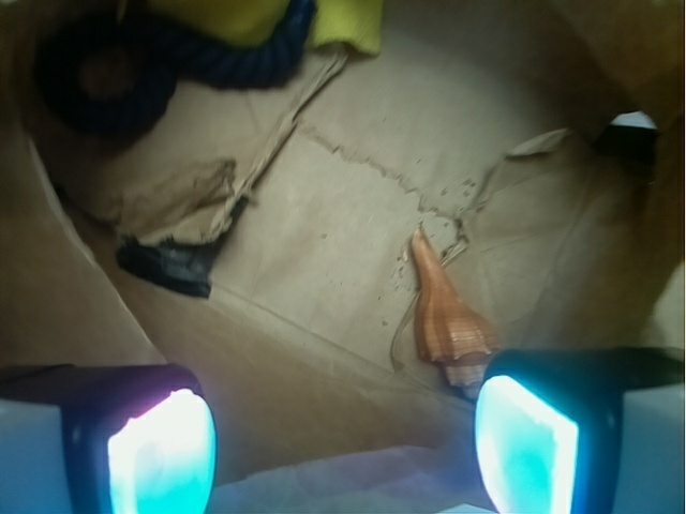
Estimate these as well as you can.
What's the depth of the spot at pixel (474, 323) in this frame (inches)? 5.7 in
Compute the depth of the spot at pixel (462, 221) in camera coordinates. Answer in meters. 0.170 m
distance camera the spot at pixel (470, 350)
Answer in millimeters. 143 mm
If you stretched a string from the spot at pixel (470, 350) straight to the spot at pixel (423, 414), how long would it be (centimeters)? 4.0 cm
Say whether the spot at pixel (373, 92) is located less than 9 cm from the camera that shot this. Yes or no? no
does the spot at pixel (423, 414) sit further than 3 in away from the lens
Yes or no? yes
